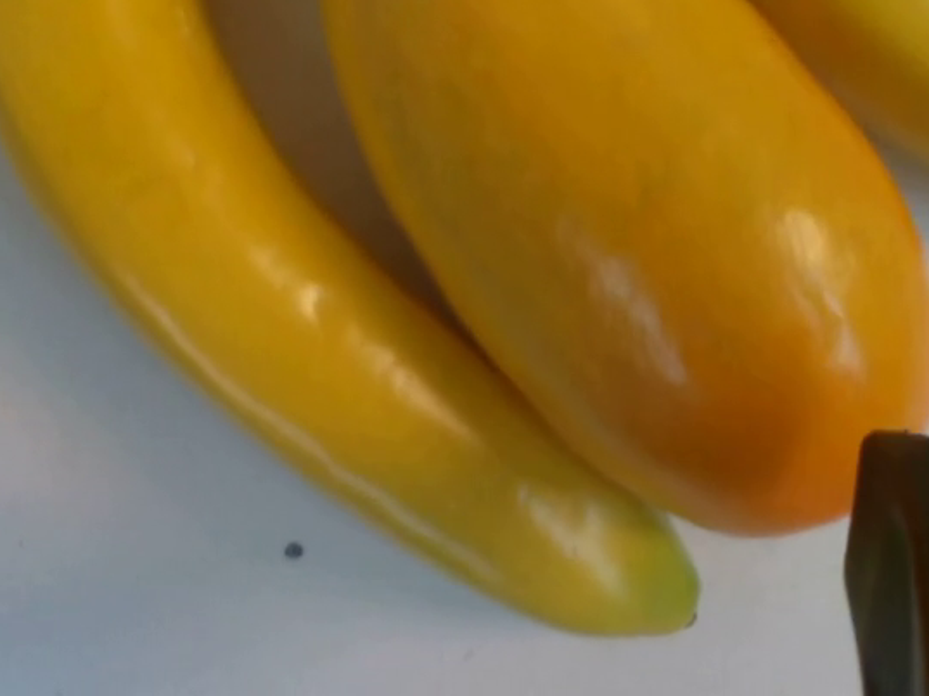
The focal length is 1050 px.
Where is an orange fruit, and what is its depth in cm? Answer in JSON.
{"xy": [640, 213], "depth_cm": 12.6}
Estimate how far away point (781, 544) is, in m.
0.206
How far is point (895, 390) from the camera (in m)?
0.136
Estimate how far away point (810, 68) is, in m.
0.166
